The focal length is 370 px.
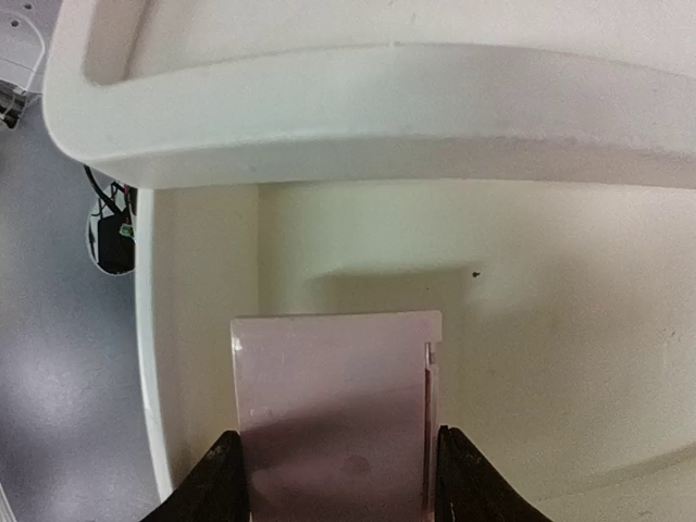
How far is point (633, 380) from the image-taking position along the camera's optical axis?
0.370ft

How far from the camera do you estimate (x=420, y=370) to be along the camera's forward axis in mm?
88

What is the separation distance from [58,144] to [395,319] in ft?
0.28

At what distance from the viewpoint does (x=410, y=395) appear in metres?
0.09

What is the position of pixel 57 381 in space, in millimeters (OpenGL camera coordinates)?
(-324, -136, -329)

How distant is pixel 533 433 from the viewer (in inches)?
4.63

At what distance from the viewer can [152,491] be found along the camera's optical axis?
11.77 inches

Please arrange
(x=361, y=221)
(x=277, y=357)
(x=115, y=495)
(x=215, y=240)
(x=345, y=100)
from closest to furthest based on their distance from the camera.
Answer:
(x=345, y=100)
(x=277, y=357)
(x=215, y=240)
(x=361, y=221)
(x=115, y=495)

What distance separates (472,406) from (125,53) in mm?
151

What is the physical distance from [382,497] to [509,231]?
97mm

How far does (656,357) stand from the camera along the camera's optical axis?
0.366ft

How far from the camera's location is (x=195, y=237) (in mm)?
97

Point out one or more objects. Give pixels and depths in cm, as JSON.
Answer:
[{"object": "drawer floor", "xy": [544, 348], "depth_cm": 12.0}, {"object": "pale pink flat box", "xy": [332, 397], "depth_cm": 8.7}]

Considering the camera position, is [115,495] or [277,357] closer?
[277,357]

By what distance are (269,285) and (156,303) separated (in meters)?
0.06

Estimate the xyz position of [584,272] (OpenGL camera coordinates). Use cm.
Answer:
(9.1, -0.4, -12.0)

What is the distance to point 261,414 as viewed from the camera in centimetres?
8.6

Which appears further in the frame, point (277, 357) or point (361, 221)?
point (361, 221)
